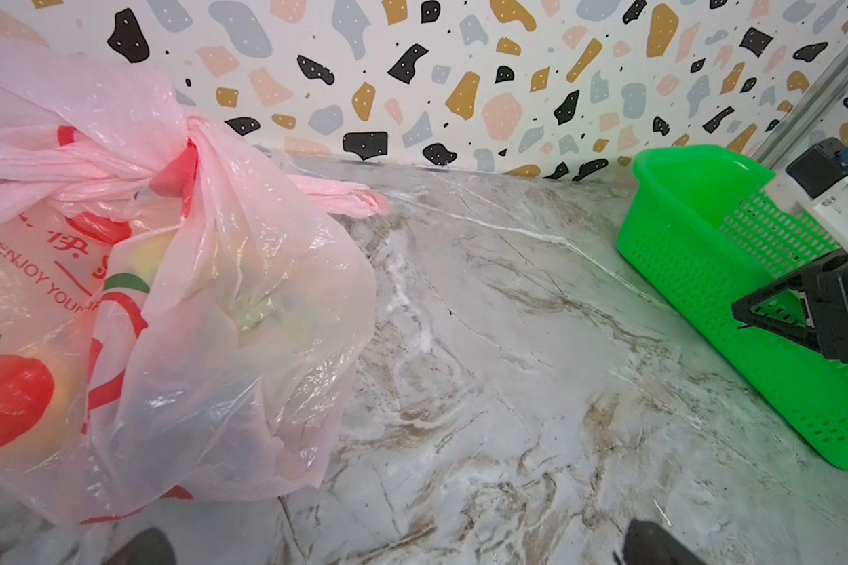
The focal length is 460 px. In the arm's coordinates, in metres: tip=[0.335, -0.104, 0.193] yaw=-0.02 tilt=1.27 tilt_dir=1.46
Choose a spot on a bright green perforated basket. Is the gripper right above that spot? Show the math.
Bright green perforated basket: pixel (722, 247)
Going straight down, the gripper lands: below the picture
Error right in the picture ≈ 0.333 m
Error up in the picture ≈ 0.292 m
Picture right, in the arm's axes = (cos(yaw), sin(yaw)) = (cos(-0.02), sin(-0.02)) = (1.000, -0.020)
Picture up, in the arm's axes = (-sin(yaw), cos(yaw)) = (0.020, 1.000)
Move = error right * picture right + error up * picture up = 0.333 * (1.000, -0.020) + 0.292 * (0.020, 1.000) = (0.339, 0.285) m
New position = tip + move = (0.335, -0.104) + (0.339, 0.285) = (0.674, 0.181) m
Distance to move = sqrt(0.339^2 + 0.285^2) = 0.443 m
Lined up (within 0.02 m)? 0.443 >= 0.02, so no
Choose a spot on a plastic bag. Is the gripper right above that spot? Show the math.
Plastic bag: pixel (107, 298)
Going straight down, the gripper lands: below the picture
Error right in the picture ≈ -0.120 m
Error up in the picture ≈ 0.129 m
Picture right, in the arm's axes = (cos(yaw), sin(yaw)) = (cos(-0.02), sin(-0.02)) = (1.000, -0.020)
Picture up, in the arm's axes = (-sin(yaw), cos(yaw)) = (0.020, 1.000)
Move = error right * picture right + error up * picture up = -0.120 * (1.000, -0.020) + 0.129 * (0.020, 1.000) = (-0.117, 0.131) m
New position = tip + move = (0.335, -0.104) + (-0.117, 0.131) = (0.218, 0.027) m
Distance to move = sqrt((-0.117)^2 + 0.131^2) = 0.176 m
Lined up (within 0.02 m)? 0.176 >= 0.02, so no
